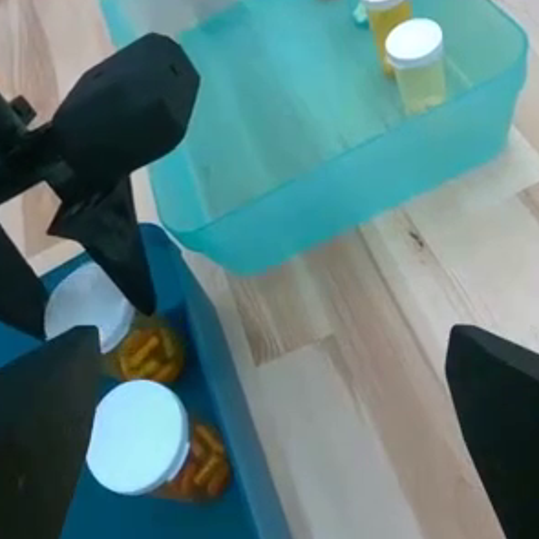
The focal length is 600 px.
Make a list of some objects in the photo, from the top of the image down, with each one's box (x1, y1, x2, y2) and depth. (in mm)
small yellow vial: [386, 18, 448, 115], 286 mm
small clear vial: [86, 380, 232, 502], 240 mm

